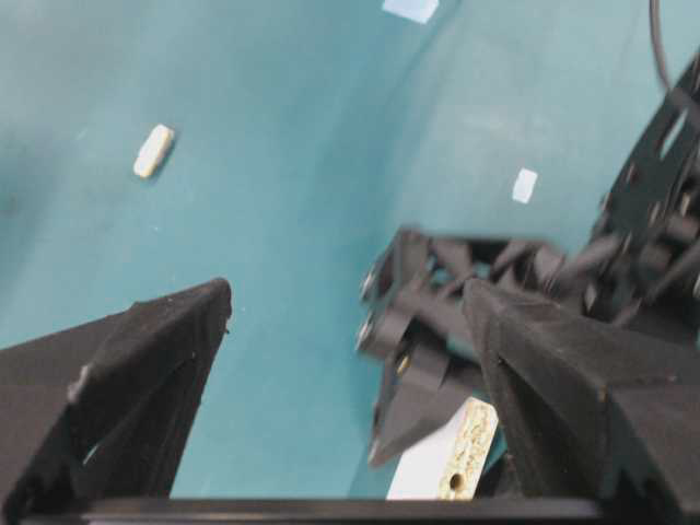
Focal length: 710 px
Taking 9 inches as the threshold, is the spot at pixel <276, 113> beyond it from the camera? Yes
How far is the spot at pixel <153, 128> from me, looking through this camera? Approximately 13.3 inches
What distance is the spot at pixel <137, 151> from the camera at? Approximately 13.2 inches
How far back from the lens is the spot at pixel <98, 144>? Approximately 13.0 inches
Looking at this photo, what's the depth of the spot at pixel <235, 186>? Approximately 13.5 inches
